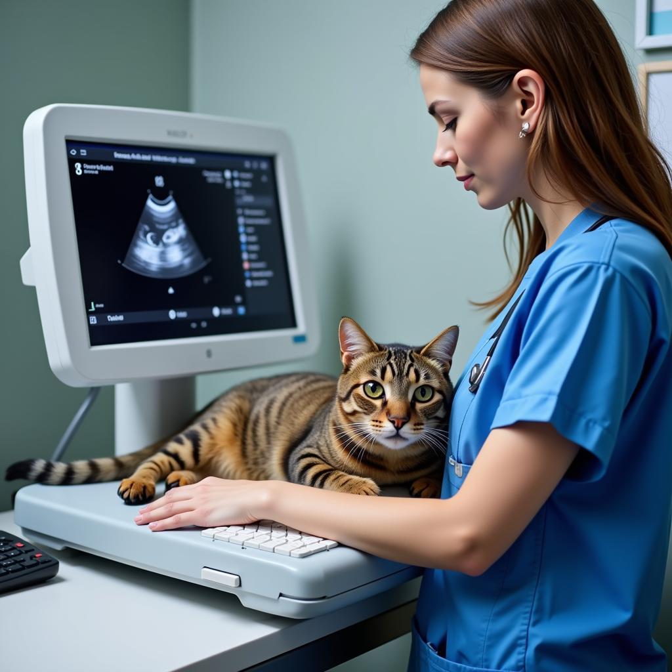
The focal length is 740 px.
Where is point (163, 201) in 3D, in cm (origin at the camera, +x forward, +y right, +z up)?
(131, -31, 24)

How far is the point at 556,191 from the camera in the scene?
3.01 feet

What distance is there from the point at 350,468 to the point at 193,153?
655 mm

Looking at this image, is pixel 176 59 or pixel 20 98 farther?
pixel 176 59

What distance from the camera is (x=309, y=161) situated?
172cm

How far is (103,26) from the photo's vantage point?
5.50 ft

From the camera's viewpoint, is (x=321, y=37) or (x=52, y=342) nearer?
(x=52, y=342)

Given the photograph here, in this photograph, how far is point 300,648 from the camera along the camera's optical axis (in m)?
0.89

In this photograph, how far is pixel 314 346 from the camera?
4.94 ft

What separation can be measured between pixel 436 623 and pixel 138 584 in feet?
1.31

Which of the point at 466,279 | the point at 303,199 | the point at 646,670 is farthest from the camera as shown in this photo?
the point at 303,199

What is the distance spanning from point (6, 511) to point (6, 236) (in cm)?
56

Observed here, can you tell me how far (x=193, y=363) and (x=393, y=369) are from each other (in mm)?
406

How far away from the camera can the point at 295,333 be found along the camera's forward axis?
1481 millimetres

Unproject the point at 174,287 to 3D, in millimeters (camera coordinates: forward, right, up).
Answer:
(1309, -287, 86)

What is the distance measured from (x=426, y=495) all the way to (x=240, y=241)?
0.63 meters

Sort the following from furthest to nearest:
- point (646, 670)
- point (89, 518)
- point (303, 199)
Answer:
point (303, 199)
point (89, 518)
point (646, 670)

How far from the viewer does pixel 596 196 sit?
89 centimetres

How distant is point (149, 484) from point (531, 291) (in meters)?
0.65

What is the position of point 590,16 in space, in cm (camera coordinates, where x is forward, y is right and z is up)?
(90, 31, 39)

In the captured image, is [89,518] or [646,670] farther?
[89,518]

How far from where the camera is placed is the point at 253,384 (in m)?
1.51

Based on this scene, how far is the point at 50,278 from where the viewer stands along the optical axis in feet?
3.69
